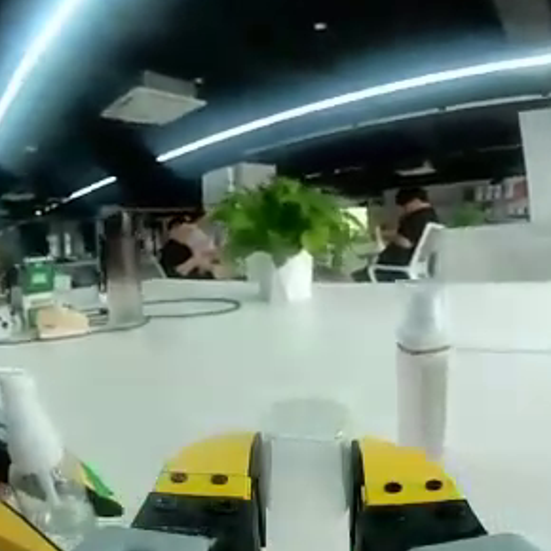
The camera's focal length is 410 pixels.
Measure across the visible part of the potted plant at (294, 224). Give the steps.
True size ≈ 28.4 cm
Opposite edges: (245, 265), (332, 194)
Size in pixels = √((332 - 245)² + (265 - 194)²) = 112 px
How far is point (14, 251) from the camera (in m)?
4.563
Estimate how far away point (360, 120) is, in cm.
501.3
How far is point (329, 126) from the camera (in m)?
5.070
